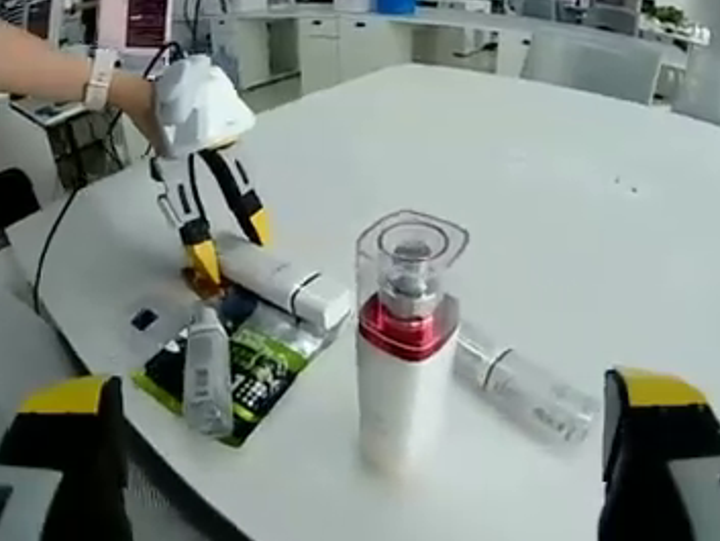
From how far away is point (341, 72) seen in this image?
2.828m

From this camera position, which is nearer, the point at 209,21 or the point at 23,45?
the point at 23,45

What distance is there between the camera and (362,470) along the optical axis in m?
0.252

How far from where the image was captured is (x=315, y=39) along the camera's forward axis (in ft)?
9.227

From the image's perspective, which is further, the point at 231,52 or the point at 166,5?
the point at 231,52

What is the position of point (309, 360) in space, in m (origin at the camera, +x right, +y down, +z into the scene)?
(-0.038, 0.069, 0.323)

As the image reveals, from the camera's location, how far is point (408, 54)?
2.724 meters

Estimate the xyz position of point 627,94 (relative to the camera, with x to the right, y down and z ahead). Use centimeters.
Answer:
(77.4, -46.6, 98.2)

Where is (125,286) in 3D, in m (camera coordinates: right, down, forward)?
(-0.237, 0.026, 0.393)

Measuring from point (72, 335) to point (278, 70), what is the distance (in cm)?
392.9

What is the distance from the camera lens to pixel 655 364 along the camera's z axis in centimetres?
29.0

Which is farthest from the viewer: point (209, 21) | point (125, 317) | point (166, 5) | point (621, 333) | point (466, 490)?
point (209, 21)

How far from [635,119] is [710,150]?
0.200 m

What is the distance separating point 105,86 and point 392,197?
0.354m

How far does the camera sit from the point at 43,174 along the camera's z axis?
1.484 metres

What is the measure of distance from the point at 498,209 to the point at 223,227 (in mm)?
327

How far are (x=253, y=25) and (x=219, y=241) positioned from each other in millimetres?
3719

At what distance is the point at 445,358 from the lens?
0.627ft

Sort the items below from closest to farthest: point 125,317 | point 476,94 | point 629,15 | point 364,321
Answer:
point 364,321
point 125,317
point 476,94
point 629,15

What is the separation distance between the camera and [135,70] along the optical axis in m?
0.669

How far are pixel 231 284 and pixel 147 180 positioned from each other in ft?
1.011

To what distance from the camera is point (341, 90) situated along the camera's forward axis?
3.082 ft

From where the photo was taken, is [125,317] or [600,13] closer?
[125,317]
